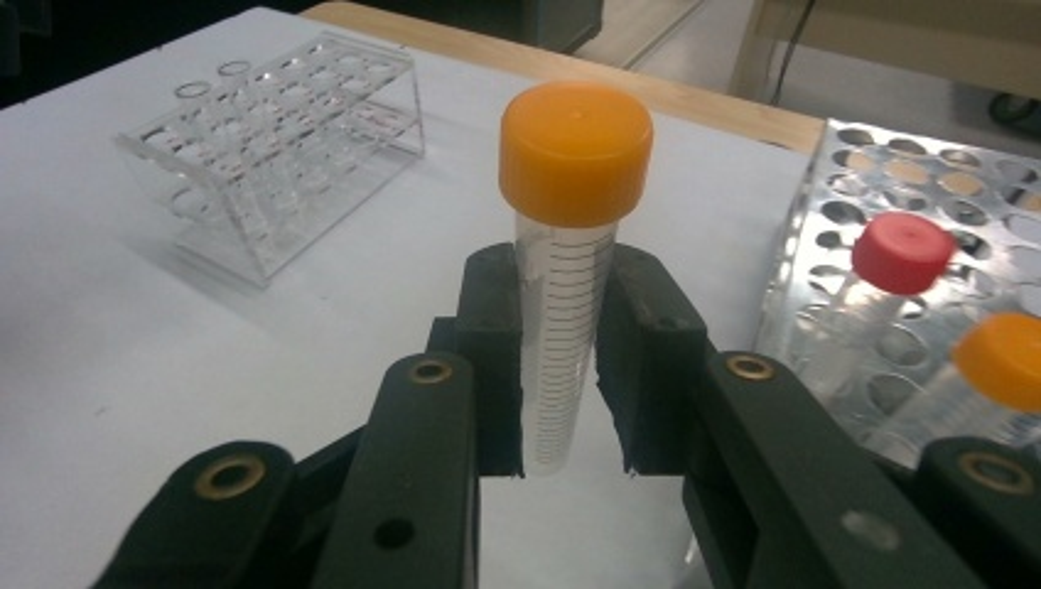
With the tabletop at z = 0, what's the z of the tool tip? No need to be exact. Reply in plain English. The tips are 13cm up.
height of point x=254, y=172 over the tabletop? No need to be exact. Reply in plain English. Its height is 6cm.
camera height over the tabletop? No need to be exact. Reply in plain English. The camera is at 22cm.
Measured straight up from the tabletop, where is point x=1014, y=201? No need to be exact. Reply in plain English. It's 7cm up.
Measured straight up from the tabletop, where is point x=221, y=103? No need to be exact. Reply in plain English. It's 7cm up.
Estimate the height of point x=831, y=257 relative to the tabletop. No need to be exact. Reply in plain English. It's 7cm up.
